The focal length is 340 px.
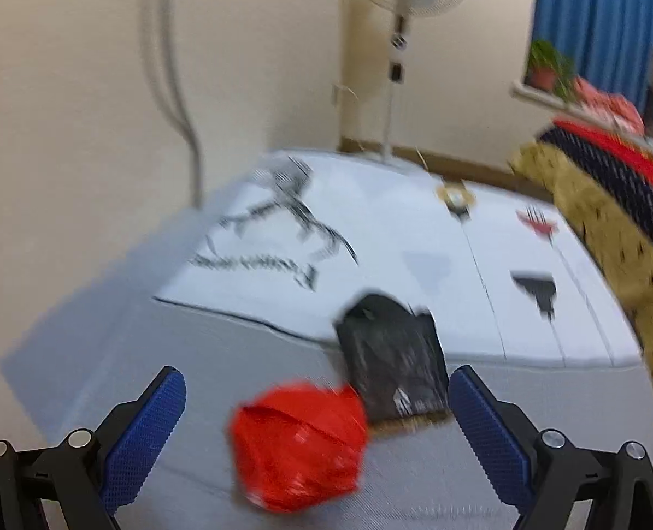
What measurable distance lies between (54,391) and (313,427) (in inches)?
6.17

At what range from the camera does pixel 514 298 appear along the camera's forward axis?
0.291 m

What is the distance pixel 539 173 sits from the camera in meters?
0.860

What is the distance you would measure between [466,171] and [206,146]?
140.7cm

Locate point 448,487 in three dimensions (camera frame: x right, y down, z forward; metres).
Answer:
(0.072, 0.128, 0.155)

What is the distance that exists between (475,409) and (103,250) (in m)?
0.223

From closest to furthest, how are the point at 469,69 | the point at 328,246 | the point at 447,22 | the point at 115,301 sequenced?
the point at 115,301 < the point at 328,246 < the point at 447,22 < the point at 469,69

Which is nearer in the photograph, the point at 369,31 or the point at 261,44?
the point at 261,44

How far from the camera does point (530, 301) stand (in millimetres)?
290

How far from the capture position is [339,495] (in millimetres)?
142

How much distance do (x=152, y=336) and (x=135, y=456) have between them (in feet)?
0.566

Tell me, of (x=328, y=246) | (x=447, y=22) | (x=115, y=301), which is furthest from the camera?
(x=447, y=22)

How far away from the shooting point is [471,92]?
48.22 inches

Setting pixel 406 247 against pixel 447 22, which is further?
pixel 447 22

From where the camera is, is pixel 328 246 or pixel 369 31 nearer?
pixel 328 246

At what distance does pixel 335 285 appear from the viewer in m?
0.290

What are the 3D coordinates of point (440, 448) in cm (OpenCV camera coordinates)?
(7.1, 11.2, 17.6)

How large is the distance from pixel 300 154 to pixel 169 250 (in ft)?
0.911

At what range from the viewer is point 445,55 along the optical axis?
114.3 cm

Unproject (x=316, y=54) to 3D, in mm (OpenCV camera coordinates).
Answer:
(-22, -508, 700)

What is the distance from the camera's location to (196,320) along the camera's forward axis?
0.241 metres

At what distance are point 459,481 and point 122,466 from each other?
0.180m

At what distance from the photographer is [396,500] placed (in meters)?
0.149
